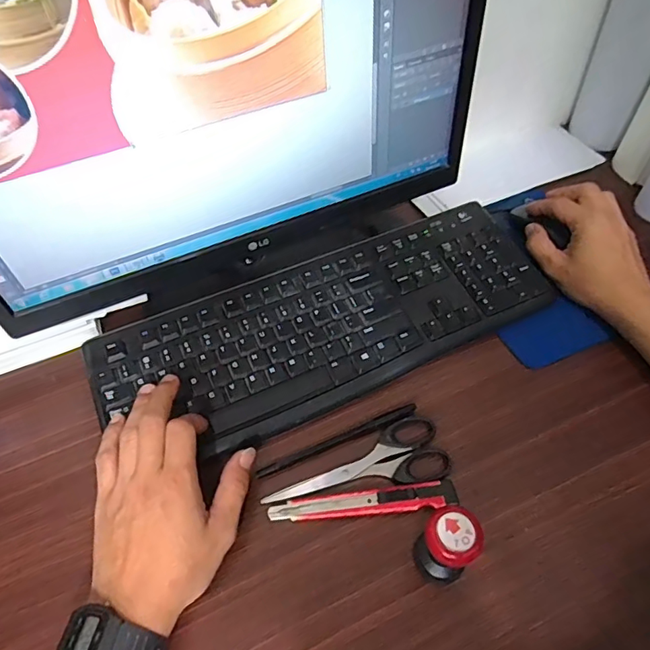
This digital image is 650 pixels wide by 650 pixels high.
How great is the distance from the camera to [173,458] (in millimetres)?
350

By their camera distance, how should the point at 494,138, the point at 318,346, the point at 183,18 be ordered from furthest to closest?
the point at 494,138, the point at 318,346, the point at 183,18

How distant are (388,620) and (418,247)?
342 mm

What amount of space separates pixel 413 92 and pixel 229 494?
35.6 cm

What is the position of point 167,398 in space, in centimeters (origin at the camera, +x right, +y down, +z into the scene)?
(-12.2, 5.7, 38.1)

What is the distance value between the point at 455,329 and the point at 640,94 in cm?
38.7

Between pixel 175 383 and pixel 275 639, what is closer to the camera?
pixel 275 639

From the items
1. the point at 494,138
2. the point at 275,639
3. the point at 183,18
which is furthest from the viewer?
the point at 494,138

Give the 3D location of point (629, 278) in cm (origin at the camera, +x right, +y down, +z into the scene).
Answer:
(28.6, -4.4, 46.0)

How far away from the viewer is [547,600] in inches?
14.26

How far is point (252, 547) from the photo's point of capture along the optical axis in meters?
0.372

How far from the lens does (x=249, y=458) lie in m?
0.383

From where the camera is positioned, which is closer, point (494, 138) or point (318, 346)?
point (318, 346)

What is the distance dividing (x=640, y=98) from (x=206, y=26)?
530 mm

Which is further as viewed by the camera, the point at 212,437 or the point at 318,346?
the point at 318,346

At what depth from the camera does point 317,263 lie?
0.503 m

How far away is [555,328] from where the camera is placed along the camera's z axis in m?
0.475

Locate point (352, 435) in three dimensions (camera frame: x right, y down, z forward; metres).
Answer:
(0.024, 0.095, 0.423)

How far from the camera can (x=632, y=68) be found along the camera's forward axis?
0.573 m

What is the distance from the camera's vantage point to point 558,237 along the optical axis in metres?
0.522

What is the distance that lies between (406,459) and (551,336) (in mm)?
193

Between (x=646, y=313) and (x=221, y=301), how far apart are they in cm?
39.2

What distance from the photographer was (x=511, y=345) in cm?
47.4
